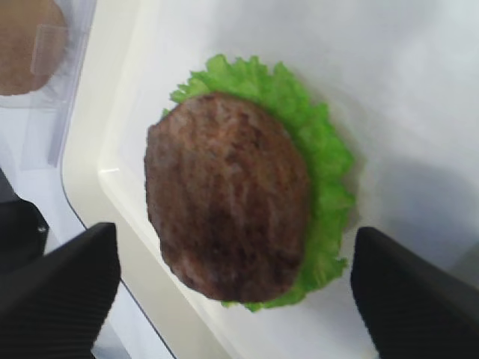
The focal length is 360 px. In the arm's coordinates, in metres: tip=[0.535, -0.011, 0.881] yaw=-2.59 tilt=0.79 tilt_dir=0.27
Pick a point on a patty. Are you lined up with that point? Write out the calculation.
Patty: pixel (224, 198)
Where the gripper would land if it went straight down: (272, 230)
Error right in the image ≈ -0.018 m
Error up in the image ≈ 0.010 m
Image right, in the arm's axes = (cos(yaw), sin(yaw)) = (cos(-2.59), sin(-2.59)) = (-0.852, -0.524)
Image up, in the arm's axes = (-sin(yaw), cos(yaw)) = (0.524, -0.852)
Move = error right · image right + error up · image up = -0.018 · (-0.852, -0.524) + 0.010 · (0.524, -0.852) = (0.021, 0.001) m
Goal = tip + move = (0.535, -0.011) + (0.021, 0.001) = (0.556, -0.010) m
Distance to move = √(0.021² + 0.001²) = 0.021 m
Lined up (within 0.02 m)? 0.021 ≥ 0.02, so no
